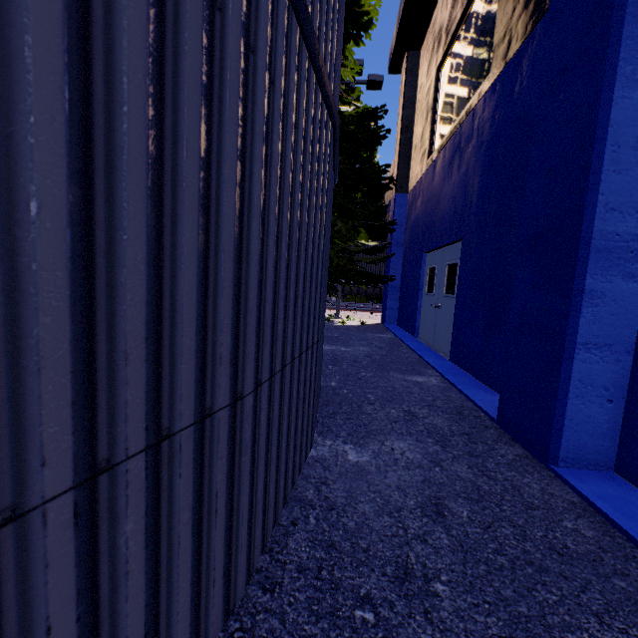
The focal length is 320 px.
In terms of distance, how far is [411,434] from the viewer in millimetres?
3252

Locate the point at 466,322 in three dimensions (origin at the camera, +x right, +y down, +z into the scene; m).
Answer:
(2.72, 0.06, 5.90)

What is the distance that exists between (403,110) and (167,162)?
44.5ft

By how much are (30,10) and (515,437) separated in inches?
160

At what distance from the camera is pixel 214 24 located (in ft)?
3.18

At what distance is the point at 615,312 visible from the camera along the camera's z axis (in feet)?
8.34

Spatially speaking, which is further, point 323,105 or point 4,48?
point 323,105

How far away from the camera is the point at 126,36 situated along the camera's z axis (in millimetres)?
721

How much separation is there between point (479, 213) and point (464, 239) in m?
0.71

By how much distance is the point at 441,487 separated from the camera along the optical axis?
239 cm

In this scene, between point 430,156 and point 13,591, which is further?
point 430,156

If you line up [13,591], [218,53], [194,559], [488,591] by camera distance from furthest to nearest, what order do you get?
[488,591] → [194,559] → [218,53] → [13,591]

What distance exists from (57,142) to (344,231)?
9.20m

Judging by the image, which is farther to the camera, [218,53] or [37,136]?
[218,53]

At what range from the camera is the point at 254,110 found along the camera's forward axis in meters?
1.20

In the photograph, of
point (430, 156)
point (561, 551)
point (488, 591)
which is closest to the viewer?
point (488, 591)

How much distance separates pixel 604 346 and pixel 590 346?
0.11 meters

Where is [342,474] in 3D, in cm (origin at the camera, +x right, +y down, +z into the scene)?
(18, 121, 249)

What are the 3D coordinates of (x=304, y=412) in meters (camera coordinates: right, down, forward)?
(-0.11, 0.71, 2.44)

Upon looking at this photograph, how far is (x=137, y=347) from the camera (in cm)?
83

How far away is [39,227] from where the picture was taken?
23.7 inches

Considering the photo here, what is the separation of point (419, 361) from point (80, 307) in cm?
654

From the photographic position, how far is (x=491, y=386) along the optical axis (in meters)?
4.79
